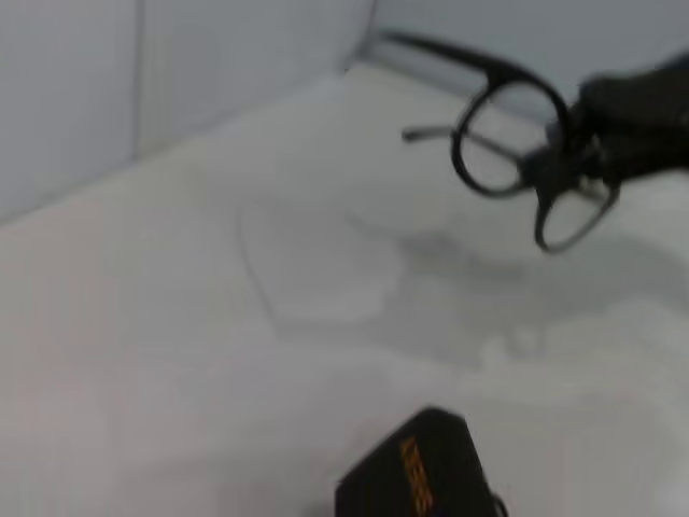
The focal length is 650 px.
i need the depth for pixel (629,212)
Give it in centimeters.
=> 59.6 cm.
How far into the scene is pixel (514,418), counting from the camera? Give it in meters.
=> 0.373 m.
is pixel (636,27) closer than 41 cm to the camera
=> No.
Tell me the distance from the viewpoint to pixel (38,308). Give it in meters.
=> 0.355 m.
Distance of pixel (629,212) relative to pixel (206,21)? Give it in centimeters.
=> 39.9 cm.
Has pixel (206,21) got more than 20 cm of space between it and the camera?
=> Yes.
